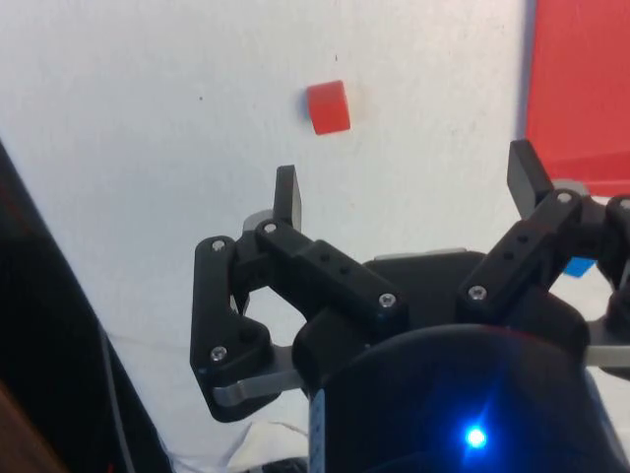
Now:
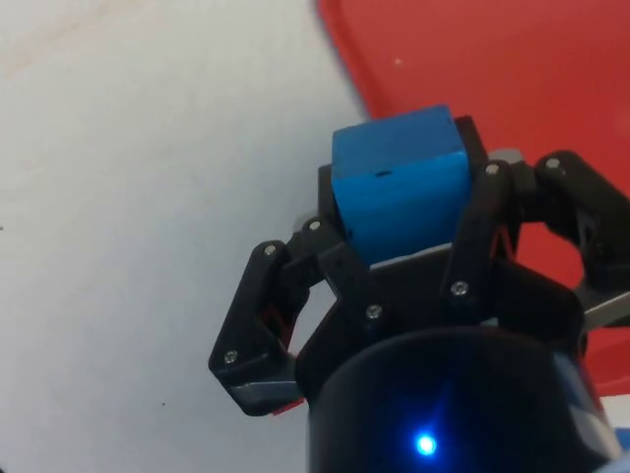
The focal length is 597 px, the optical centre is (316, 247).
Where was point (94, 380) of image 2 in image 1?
[144, 57]
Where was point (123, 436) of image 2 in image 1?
[146, 128]
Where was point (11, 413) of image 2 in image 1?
[35, 66]
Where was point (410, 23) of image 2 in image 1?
out of view
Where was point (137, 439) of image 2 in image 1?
[159, 135]
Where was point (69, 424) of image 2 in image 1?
[95, 98]
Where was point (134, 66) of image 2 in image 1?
out of view
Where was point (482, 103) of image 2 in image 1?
out of view
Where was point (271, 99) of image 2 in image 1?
out of view
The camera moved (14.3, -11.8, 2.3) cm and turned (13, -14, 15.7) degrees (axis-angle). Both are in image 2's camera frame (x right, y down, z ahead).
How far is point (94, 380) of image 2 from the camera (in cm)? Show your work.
Match in image 1: (144, 57)
Lens distortion: small
Without the rotation = (144, 57) rotated by (-13, 14, -15.7) degrees = (273, 232)
Shift in x = 273 − 94 = 179 px
Pixels from centre = 273 − 316 = -43 px
Depth = (focal length × move right − pixels from centre × move ahead) / shift = (597 × 14.3 − (-43) × 2.3) / 179 = (8537.1 − (-98.9)) / 179 = 8636 / 179 = 48.2 cm
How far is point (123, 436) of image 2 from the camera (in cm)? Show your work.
Match in image 1: (146, 128)
Lens distortion: small
Without the rotation = (146, 128) rotated by (-13, 14, -15.7) degrees = (290, 294)
Shift in x = 290 − 123 = 167 px
Pixels from centre = 290 − 316 = -26 px
Depth = (focal length × move right − pixels from centre × move ahead) / shift = (597 × 14.3 − (-26) × 2.3) / 167 = (8537.1 − (-59.8)) / 167 = 8596.9 / 167 = 51.5 cm
